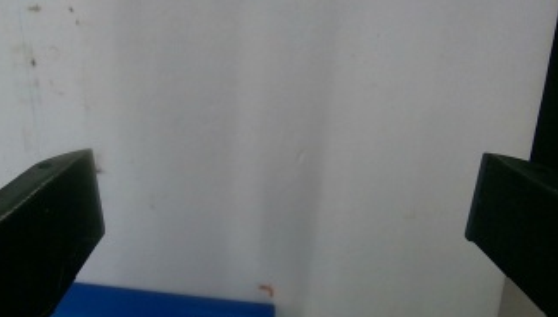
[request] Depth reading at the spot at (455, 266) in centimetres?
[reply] 24.0 cm
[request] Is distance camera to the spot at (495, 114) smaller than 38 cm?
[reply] yes
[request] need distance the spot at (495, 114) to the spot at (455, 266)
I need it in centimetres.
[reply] 9.4 cm
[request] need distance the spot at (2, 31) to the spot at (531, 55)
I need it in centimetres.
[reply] 30.3 cm
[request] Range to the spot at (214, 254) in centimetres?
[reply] 24.4 cm
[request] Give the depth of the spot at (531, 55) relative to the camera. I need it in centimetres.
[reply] 20.8 cm
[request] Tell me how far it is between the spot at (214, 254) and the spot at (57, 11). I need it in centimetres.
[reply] 17.8 cm
